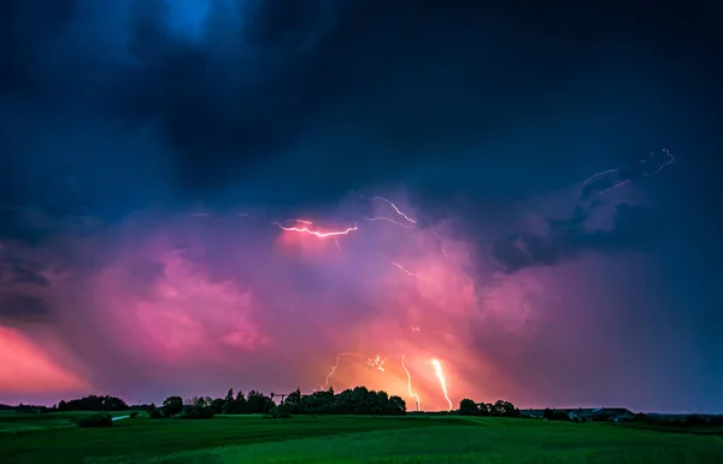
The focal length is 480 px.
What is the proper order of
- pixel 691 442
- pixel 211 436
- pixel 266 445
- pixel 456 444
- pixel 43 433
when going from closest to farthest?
1. pixel 691 442
2. pixel 456 444
3. pixel 266 445
4. pixel 211 436
5. pixel 43 433

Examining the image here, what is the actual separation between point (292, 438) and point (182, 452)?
1559cm

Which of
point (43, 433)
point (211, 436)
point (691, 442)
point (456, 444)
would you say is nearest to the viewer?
point (691, 442)

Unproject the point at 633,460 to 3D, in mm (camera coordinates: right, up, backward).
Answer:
(13594, -11454, -24141)

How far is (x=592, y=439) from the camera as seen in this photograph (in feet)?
122

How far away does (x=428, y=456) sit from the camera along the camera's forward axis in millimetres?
28188

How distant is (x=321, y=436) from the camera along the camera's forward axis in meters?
51.9

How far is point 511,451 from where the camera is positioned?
2908 centimetres

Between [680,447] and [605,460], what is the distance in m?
6.65

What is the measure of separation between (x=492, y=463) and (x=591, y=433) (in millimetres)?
25659

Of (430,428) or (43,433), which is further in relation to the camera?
(43,433)

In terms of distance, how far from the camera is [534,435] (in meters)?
42.2

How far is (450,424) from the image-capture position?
70000mm

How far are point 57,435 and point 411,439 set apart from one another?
50484 mm

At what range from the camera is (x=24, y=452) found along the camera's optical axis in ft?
141

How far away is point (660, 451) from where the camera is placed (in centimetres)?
2619

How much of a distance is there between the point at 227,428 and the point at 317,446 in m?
38.3

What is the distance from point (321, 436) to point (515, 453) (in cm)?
2918

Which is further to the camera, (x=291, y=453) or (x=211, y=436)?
(x=211, y=436)

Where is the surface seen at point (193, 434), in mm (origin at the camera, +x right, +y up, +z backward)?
(-21196, -25526, -60844)

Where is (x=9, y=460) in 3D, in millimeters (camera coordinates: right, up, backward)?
(-26730, -17363, -36594)

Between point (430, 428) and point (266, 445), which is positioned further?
point (430, 428)

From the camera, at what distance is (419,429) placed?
55125 millimetres
